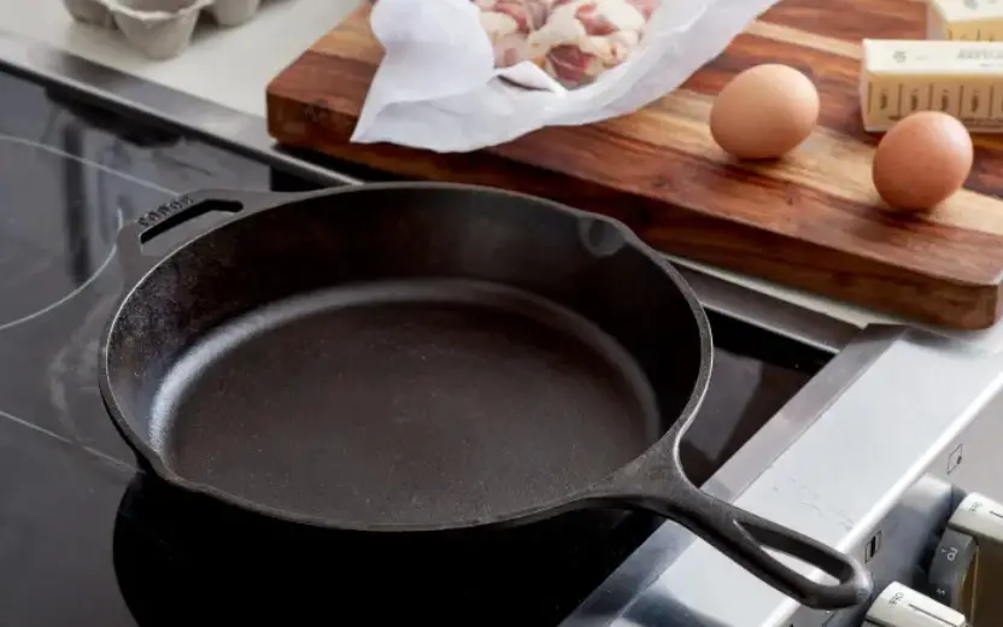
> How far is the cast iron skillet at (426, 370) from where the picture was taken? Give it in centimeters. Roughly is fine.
It's 104 cm away.
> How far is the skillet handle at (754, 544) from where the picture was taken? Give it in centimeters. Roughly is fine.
It's 82 cm away.
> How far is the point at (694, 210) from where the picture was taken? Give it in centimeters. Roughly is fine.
It's 112 cm away.
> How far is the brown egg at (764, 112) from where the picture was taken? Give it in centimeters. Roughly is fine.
It's 113 cm away.
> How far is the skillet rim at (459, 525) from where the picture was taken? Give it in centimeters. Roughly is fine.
It's 84 cm away.
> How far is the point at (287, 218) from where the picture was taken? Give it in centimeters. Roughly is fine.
It's 108 cm away.
